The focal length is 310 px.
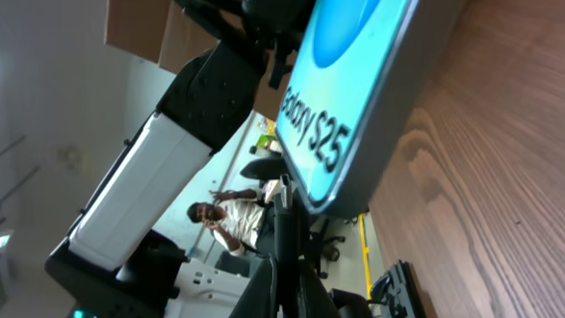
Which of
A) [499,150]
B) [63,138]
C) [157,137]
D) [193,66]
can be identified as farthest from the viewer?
[63,138]

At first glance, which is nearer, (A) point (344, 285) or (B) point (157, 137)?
(B) point (157, 137)

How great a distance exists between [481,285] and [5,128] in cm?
349.4

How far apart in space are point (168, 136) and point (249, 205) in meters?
2.56

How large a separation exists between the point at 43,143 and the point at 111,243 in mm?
3167

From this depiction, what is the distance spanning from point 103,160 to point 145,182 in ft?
9.89

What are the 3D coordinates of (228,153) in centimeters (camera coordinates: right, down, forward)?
(-50.7, -4.9, 295.9)

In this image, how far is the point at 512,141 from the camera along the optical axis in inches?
16.76

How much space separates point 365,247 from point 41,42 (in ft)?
9.24

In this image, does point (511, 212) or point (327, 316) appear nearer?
point (327, 316)

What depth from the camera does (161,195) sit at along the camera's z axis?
0.27 meters

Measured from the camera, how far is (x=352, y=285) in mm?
2165

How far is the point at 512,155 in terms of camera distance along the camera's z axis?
41.8 cm

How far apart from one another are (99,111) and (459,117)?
9.281ft

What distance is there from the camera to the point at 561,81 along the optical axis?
39.1cm

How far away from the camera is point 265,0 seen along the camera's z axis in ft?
0.38

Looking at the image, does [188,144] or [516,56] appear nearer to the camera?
[188,144]

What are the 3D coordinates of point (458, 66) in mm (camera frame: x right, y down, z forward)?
(345, -180, 602)

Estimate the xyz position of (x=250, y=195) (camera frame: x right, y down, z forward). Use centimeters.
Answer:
(-27.9, 31.9, 276.6)

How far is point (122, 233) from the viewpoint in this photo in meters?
0.29

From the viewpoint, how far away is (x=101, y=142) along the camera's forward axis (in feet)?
9.16

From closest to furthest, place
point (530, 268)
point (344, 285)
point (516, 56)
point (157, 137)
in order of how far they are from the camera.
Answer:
point (157, 137), point (530, 268), point (516, 56), point (344, 285)

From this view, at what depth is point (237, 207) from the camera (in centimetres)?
284.7
